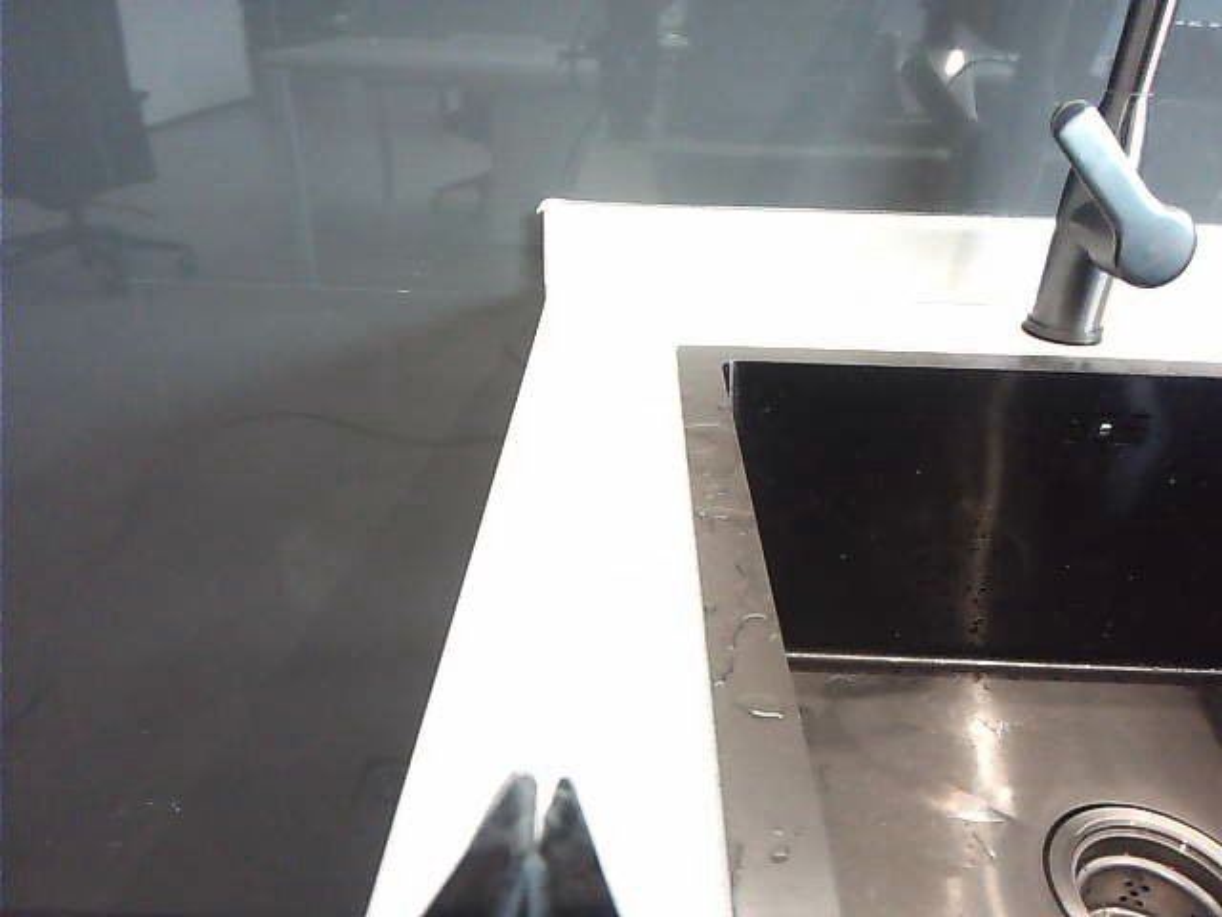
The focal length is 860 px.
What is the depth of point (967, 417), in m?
0.49
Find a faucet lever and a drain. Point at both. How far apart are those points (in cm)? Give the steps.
Faucet lever: pixel (1127, 182), depth ≈ 44.7 cm
Drain: pixel (1146, 870), depth ≈ 44.8 cm
Difference in the image plane ≈ 35.5 cm
Depth difference = 44.8 − 44.7 = 0.1 cm
Distance = √(difference in the image plane² + depth difference²) = √(35.5² + 0.1²) = 35.5 cm
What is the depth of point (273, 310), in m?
0.62
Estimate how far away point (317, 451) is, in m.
0.68
